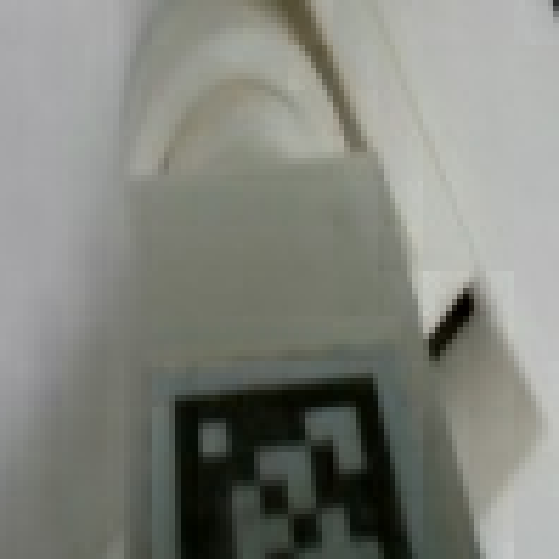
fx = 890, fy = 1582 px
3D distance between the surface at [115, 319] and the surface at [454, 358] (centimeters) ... 5.7
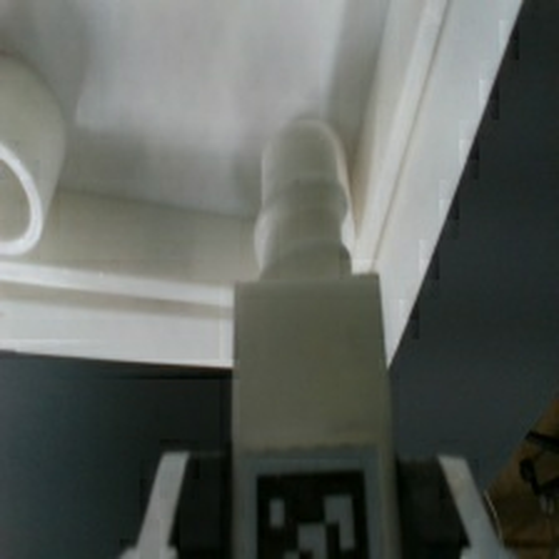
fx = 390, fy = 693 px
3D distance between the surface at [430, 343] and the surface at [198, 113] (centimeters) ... 15.5
